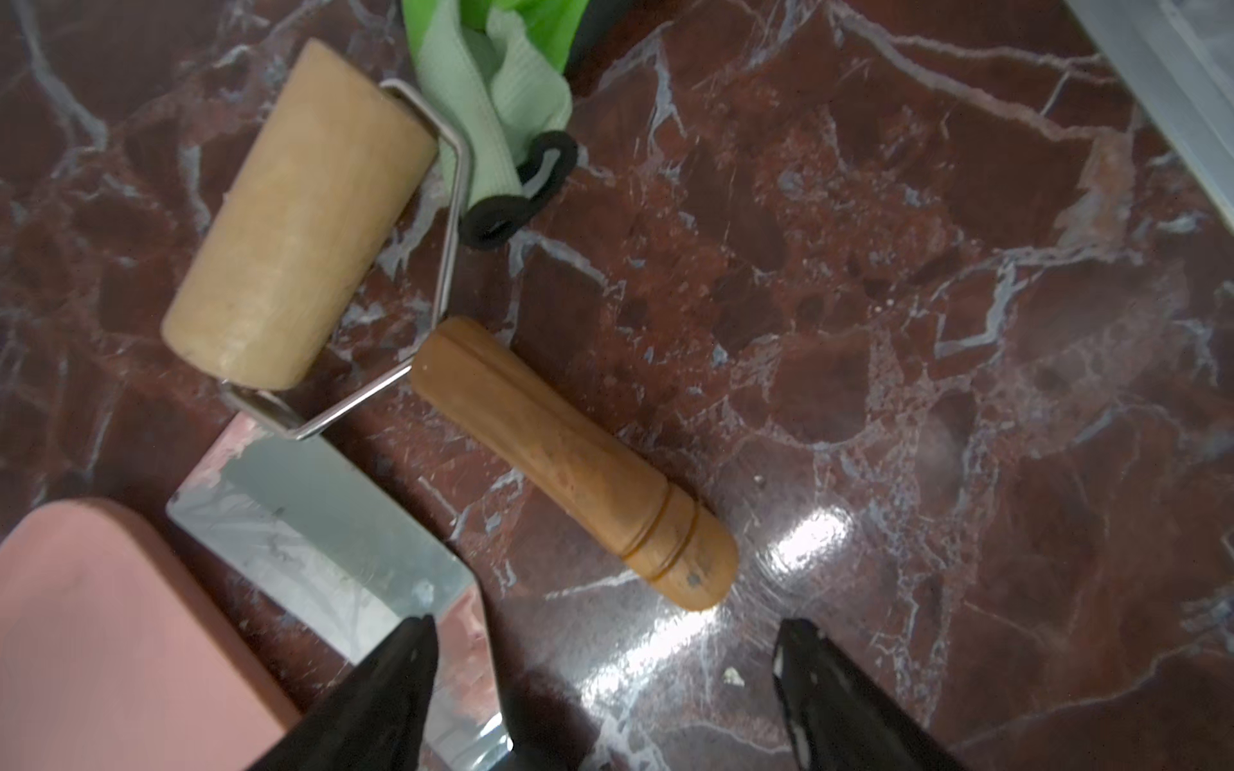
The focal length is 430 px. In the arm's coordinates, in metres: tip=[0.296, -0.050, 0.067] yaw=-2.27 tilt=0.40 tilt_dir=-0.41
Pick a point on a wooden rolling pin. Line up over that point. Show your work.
Wooden rolling pin: pixel (640, 515)
Where the gripper would land: (620, 555)
Error right in the picture ≈ 0.005 m
Error up in the picture ≈ 0.012 m
Picture right, in the arm's axes = (cos(yaw), sin(yaw)) = (cos(-2.27), sin(-2.27)) = (-0.644, -0.765)
Picture up, in the arm's axes = (-sin(yaw), cos(yaw)) = (0.765, -0.644)
Move = error right × picture right + error up × picture up = 0.005 × (-0.644, -0.765) + 0.012 × (0.765, -0.644) = (0.006, -0.012) m
Target = tip + move = (0.296, -0.050) + (0.006, -0.012) = (0.302, -0.062) m
Length of the move = √(0.006² + (-0.012)²) = 0.013 m
Lined up before the move (within 0.02 m)? 0.013 < 0.02, so yes
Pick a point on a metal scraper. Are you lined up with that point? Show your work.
Metal scraper: pixel (280, 507)
Where the gripper would land: (620, 555)
Error right in the picture ≈ -0.128 m
Error up in the picture ≈ 0.003 m
Picture right, in the arm's axes = (cos(yaw), sin(yaw)) = (cos(-2.27), sin(-2.27)) = (-0.644, -0.765)
Picture up, in the arm's axes = (-sin(yaw), cos(yaw)) = (0.765, -0.644)
Move = error right × picture right + error up × picture up = -0.128 × (-0.644, -0.765) + 0.003 × (0.765, -0.644) = (0.085, 0.096) m
Target = tip + move = (0.296, -0.050) + (0.085, 0.096) = (0.381, 0.046) m
Length of the move = √(0.085² + 0.096²) = 0.128 m
Lined up (within 0.02 m)? 0.128 ≥ 0.02, so no
